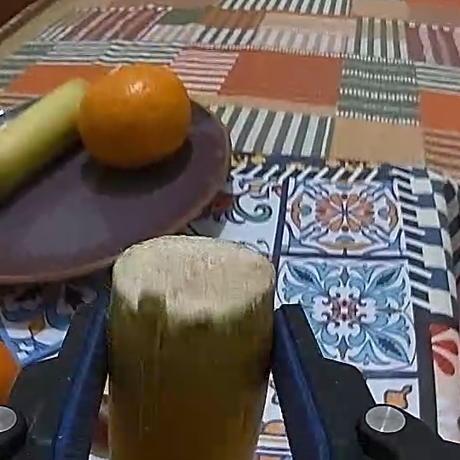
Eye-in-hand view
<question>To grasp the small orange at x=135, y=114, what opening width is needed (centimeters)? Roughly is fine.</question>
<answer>About 6 centimeters.</answer>
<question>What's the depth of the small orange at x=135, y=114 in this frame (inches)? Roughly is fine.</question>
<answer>About 11 inches.</answer>
